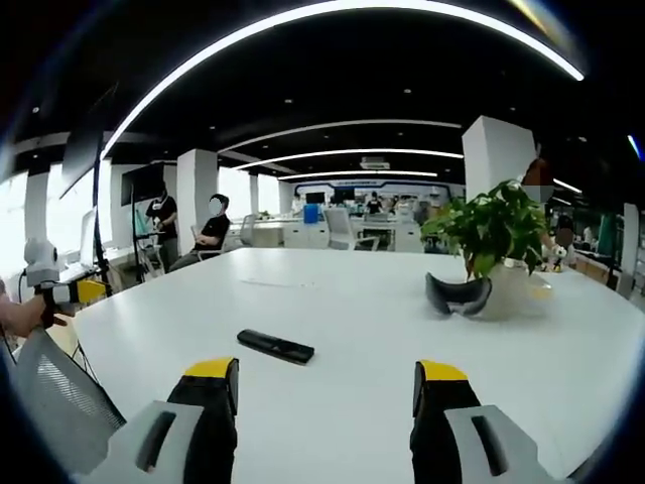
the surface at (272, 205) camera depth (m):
5.19
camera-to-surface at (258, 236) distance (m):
3.16
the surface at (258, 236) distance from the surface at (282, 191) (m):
2.69
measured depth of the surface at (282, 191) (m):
5.41
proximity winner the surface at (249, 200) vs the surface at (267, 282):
surface at (267, 282)
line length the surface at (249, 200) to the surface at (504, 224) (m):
5.70
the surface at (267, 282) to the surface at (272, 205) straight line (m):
4.86
